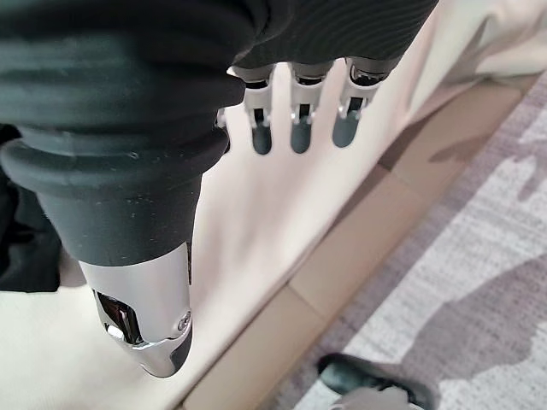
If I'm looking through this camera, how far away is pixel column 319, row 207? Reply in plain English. The distance from the camera to pixel column 319, row 207 is 0.364 meters.
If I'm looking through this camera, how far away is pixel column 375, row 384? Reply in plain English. The distance from the camera to pixel column 375, row 384 is 0.551 meters.
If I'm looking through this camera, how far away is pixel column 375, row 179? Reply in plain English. The distance from the camera to pixel column 375, row 179 is 0.400 meters.
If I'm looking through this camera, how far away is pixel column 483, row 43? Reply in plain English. The distance from the camera to pixel column 483, row 43 is 0.341 meters.
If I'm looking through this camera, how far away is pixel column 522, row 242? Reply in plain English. The distance from the camera to pixel column 522, row 242 is 0.545 meters.
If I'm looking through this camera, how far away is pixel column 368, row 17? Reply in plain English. The distance from the camera to pixel column 368, row 17 is 0.076 meters.
